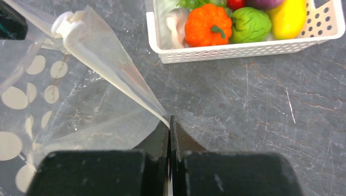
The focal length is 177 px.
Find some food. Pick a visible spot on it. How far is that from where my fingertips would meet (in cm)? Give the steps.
Where the fingertips would meet: at (170, 118), depth ≈ 15.0 cm
Food: at (208, 24), depth ≈ 27.8 cm
Forward = object depth - fingertip depth = 27.8 - 15.0 = 12.8 cm
Right of the fingertips ≈ 5.9 cm
Down from the fingertips ≈ -13.3 cm
Total distance = √(forward² + right² + down²) = √(12.8² + 5.9² + (-13.3)²) = 19.4 cm
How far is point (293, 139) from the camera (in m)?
0.328
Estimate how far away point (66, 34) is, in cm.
9.4
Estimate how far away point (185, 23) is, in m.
0.322
